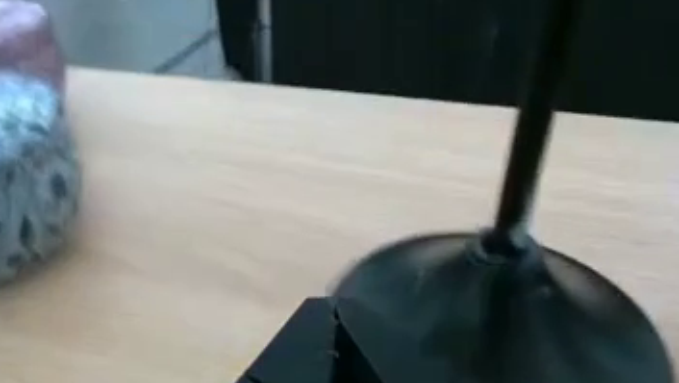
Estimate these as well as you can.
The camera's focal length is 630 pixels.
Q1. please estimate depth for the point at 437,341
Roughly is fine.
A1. Approximately 0.11 m

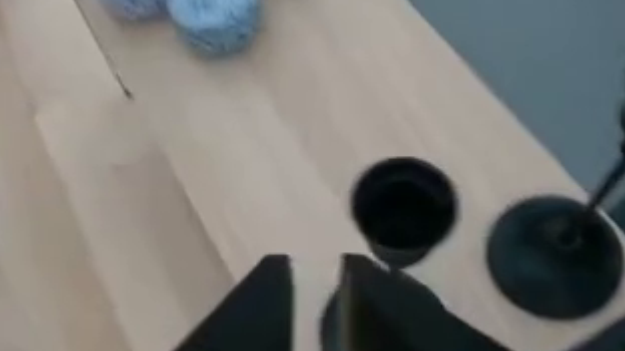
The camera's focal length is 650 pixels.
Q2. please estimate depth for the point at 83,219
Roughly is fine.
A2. Approximately 0.56 m

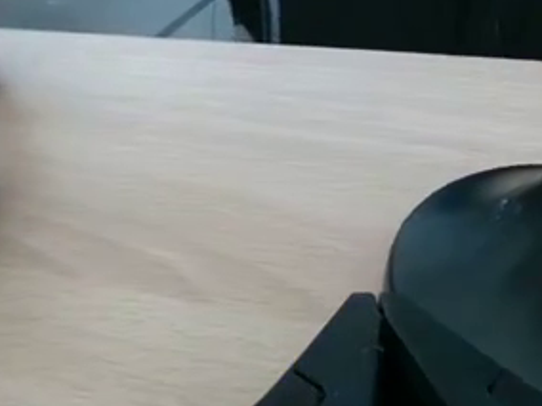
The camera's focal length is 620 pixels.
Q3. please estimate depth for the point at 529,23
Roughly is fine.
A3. Approximately 1.77 m

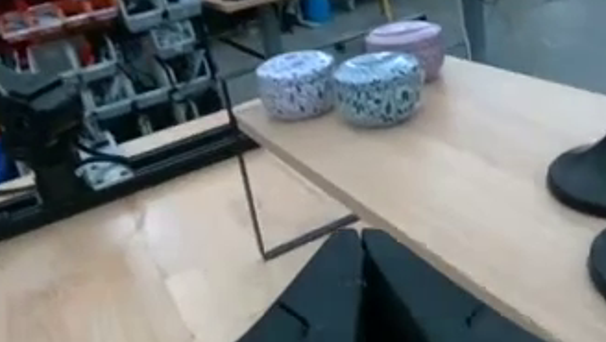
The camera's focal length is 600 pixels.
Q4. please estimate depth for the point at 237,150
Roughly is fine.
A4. Approximately 0.79 m

